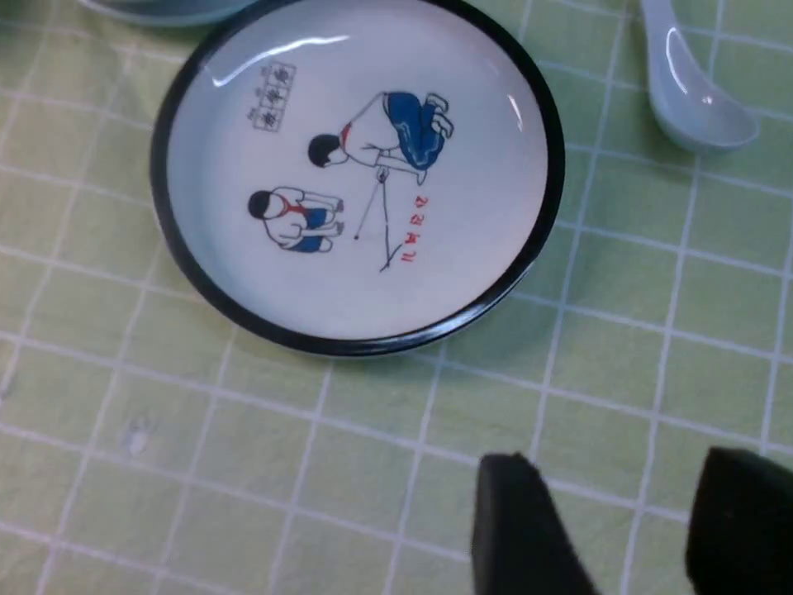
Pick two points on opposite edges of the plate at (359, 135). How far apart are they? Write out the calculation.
Actual size ~ 18.9 cm
Edge pixels: (150, 178), (562, 178)
Apparent size = 562 - 150 = 412 px
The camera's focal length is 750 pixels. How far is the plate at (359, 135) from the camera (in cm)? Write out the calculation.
Depth = focal length * actual size / apparent size = 750 * 18.9 / 412 = 34.4 cm
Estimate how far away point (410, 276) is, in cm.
34.5
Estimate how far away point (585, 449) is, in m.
0.329
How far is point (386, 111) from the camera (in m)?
0.369
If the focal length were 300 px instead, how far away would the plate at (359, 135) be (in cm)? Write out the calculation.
Depth = focal length * actual size / apparent size = 300 * 18.9 / 412 = 13.8 cm
